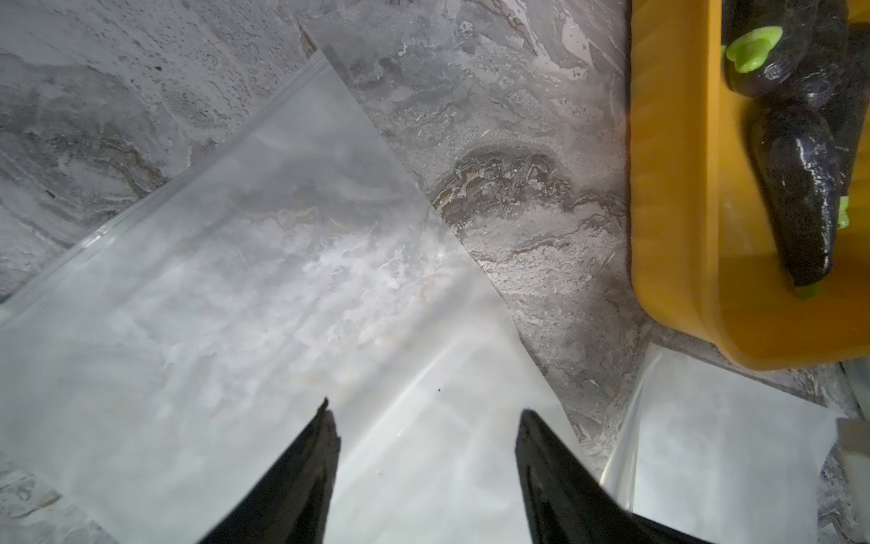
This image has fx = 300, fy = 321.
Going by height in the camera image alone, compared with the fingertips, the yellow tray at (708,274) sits higher.
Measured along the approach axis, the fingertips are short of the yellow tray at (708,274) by 8.8cm.
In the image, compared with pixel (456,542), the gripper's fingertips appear higher.
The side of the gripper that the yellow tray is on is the right.
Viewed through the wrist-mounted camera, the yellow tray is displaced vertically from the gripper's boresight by 0.1cm up.
